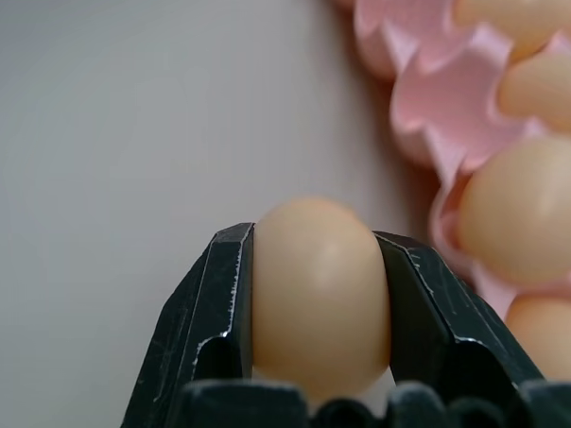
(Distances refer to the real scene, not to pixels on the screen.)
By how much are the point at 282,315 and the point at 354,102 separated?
112 millimetres

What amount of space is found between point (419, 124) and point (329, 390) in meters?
0.099

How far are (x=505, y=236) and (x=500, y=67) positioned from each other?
73mm

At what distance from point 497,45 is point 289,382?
0.139 m

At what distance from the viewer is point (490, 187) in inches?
4.04

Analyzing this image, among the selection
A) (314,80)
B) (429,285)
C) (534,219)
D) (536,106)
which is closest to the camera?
(429,285)

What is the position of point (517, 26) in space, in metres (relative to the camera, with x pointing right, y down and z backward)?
(0.091, -0.073, -0.145)

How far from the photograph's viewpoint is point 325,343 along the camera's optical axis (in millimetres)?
73

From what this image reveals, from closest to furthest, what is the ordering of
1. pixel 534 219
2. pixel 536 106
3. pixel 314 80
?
1. pixel 534 219
2. pixel 536 106
3. pixel 314 80

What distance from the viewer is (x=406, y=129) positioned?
13.8cm

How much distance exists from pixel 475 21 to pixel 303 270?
134 mm

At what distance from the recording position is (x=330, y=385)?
0.074 m

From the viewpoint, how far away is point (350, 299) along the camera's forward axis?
74mm

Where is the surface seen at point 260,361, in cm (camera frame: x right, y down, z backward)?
(-0.5, 3.0, -7.6)

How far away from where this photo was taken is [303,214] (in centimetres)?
8.6

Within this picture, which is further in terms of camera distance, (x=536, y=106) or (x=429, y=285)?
(x=536, y=106)

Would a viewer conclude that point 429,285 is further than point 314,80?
No

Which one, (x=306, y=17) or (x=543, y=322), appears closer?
(x=543, y=322)

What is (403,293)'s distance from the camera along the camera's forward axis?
7.4 centimetres

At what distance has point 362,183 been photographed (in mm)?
143

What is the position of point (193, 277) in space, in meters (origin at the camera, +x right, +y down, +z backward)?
(-0.018, 0.012, -0.071)

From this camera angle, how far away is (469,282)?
110 mm
